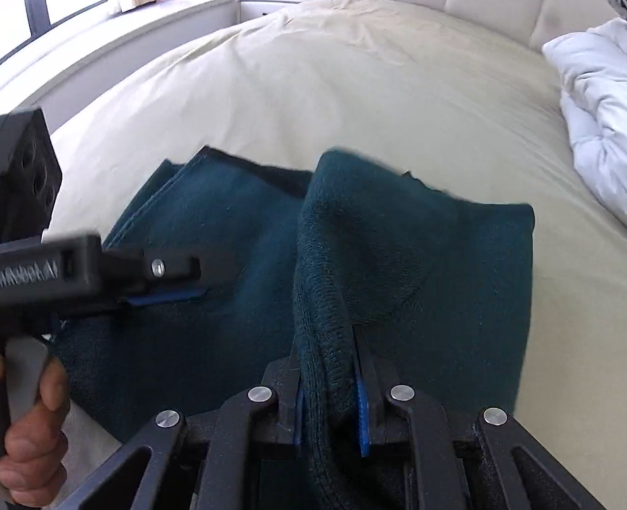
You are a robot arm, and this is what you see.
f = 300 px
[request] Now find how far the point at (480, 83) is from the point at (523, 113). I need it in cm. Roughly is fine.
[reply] It comes to 11 cm.
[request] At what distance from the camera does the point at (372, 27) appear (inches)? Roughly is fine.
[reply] Approximately 23 in.
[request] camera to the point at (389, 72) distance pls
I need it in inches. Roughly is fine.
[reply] It's 17 in away.
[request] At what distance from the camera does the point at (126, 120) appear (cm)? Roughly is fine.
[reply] Depth: 30 cm.
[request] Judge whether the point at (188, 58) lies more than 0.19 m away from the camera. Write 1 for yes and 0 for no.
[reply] 1
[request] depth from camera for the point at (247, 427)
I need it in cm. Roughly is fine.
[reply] I'd estimate 6 cm.
